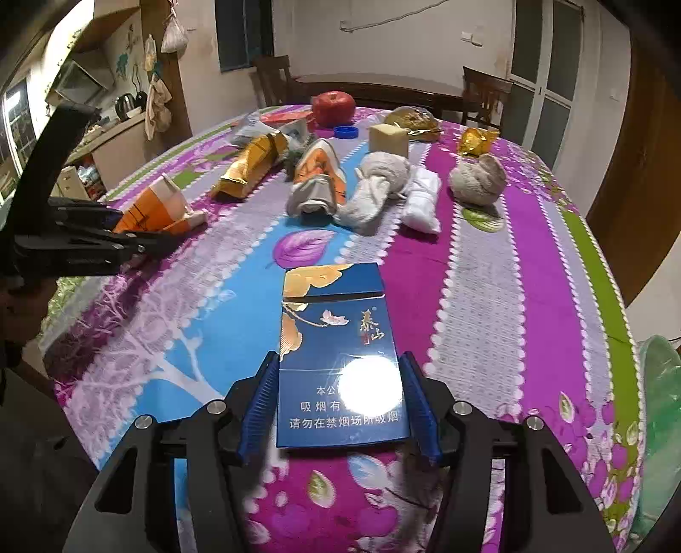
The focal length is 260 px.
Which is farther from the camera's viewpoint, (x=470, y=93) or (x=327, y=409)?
(x=470, y=93)

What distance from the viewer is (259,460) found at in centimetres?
9.4

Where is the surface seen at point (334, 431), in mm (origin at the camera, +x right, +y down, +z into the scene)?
(-2, 56, 93)

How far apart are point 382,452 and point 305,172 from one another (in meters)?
0.207

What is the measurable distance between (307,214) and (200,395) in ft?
0.522

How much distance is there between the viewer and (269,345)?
134 millimetres

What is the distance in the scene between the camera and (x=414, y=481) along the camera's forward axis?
0.286ft

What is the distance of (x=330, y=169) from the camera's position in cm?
22.3

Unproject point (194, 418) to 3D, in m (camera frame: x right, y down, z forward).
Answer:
(-0.046, 0.041, 0.066)

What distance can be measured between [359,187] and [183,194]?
0.213m

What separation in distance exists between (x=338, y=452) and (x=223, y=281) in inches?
5.04

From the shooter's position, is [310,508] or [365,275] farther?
[365,275]

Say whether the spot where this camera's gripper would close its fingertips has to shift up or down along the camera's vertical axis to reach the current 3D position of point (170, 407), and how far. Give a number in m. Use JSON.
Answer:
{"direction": "down", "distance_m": 0.026}

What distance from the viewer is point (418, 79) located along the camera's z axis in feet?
4.707

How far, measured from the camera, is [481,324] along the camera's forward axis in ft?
0.459

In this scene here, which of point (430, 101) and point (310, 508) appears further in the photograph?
point (430, 101)

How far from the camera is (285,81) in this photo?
1630mm

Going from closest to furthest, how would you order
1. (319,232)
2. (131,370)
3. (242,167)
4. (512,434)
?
(512,434)
(131,370)
(319,232)
(242,167)

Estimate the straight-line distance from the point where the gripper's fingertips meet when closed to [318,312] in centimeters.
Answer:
2.8

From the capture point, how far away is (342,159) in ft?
0.974

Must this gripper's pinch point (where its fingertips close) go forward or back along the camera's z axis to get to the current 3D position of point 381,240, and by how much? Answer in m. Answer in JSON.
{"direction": "forward", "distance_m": 0.059}

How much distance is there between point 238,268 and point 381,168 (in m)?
0.139

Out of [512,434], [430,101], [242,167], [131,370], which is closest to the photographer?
[512,434]

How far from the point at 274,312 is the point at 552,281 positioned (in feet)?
0.706

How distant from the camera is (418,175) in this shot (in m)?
0.214

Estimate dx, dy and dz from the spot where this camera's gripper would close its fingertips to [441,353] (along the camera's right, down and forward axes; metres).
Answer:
(0.053, -0.003, 0.000)

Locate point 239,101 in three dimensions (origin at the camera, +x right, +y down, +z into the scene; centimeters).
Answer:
(-74.5, -140.8, 147.3)
